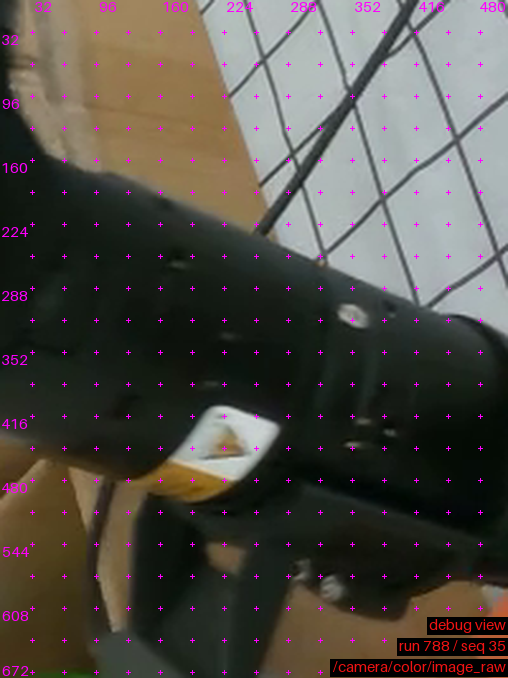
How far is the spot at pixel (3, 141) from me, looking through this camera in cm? 25.0 cm.
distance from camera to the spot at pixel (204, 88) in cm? 64.7 cm.
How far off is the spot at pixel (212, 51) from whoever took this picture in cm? 66.8 cm.
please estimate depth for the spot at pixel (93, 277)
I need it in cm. 26.5 cm.
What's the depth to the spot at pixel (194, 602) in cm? 32.7 cm.
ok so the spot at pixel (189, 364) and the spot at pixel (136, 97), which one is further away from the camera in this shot The spot at pixel (136, 97).
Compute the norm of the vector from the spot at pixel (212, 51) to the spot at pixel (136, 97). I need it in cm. 7.1 cm.
